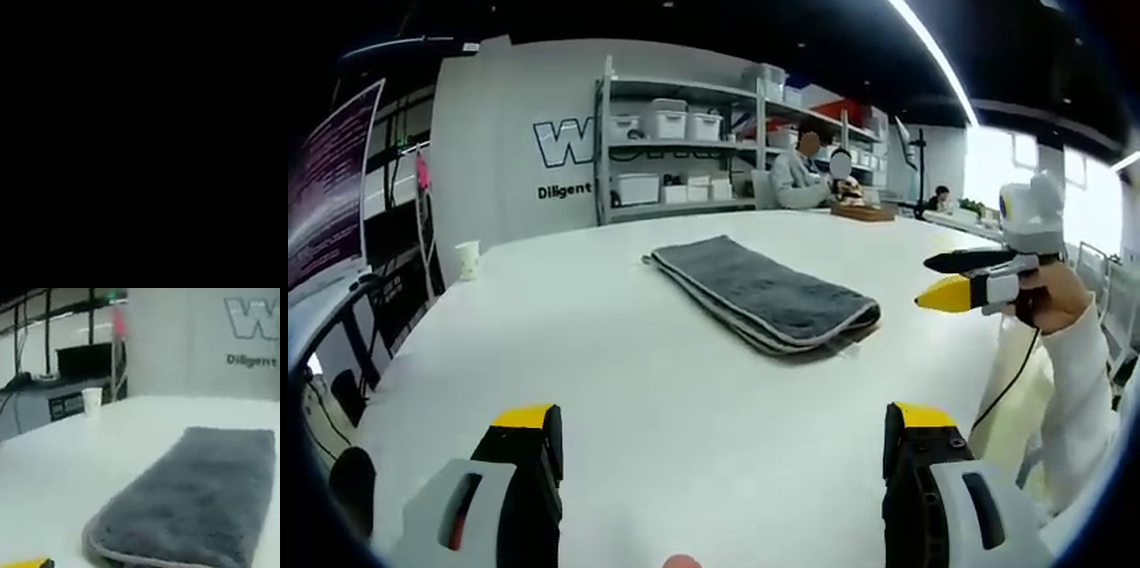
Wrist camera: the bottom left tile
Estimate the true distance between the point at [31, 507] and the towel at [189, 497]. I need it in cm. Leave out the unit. 21.6
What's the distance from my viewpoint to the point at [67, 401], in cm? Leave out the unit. 242.6
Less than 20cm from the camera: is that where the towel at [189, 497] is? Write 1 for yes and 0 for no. 0
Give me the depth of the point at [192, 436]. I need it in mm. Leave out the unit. 484
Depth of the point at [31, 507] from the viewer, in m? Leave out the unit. 0.332
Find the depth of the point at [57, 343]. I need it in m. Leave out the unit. 4.119
